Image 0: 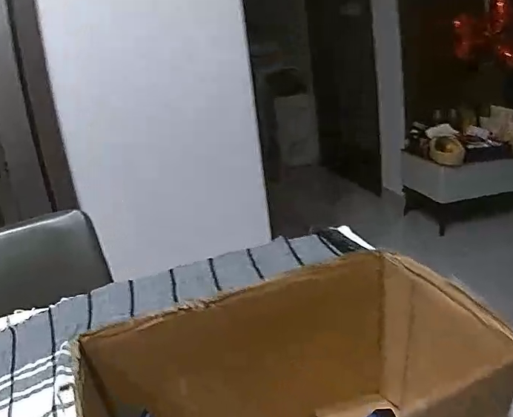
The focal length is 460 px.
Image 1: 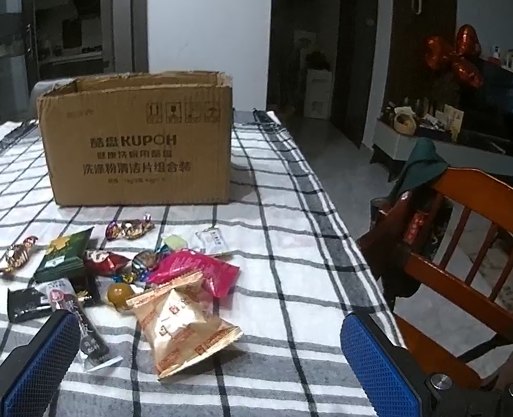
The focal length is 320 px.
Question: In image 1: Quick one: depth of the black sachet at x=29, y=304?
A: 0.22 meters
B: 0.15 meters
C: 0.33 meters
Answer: A: 0.22 meters

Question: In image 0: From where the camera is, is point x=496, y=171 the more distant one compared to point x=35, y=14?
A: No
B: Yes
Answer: B: Yes

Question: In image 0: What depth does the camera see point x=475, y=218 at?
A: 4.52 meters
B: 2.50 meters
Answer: B: 2.50 meters

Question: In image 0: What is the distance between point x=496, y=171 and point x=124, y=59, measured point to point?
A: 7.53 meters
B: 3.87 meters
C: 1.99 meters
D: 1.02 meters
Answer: C: 1.99 meters

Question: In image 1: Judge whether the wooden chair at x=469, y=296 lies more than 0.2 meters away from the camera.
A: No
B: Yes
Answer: B: Yes

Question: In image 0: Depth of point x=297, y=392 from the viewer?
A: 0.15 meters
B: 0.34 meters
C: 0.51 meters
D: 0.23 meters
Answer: B: 0.34 meters

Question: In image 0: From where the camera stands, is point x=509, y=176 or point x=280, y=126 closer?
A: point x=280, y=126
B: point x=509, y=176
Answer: B: point x=509, y=176

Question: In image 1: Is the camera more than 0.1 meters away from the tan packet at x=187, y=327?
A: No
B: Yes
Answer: B: Yes

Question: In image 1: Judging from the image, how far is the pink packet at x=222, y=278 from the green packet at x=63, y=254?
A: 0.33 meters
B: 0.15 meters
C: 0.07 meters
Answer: B: 0.15 meters

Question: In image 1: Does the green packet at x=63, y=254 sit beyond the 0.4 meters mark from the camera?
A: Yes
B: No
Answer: B: No

